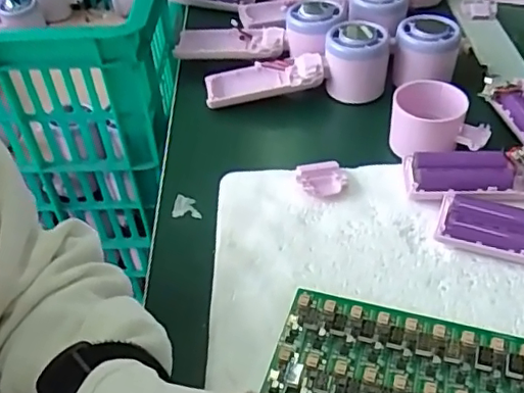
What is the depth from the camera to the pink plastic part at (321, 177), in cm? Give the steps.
Opposite edges: (295, 179), (347, 179)
Physical size across the view ≈ 3.9 cm
Size in pixels = 347 - 295 = 52 px
Focal length ≈ 590 px
Depth = focal length · physical size / size in pixels = 590 · 3.9 / 52 = 44.2 cm
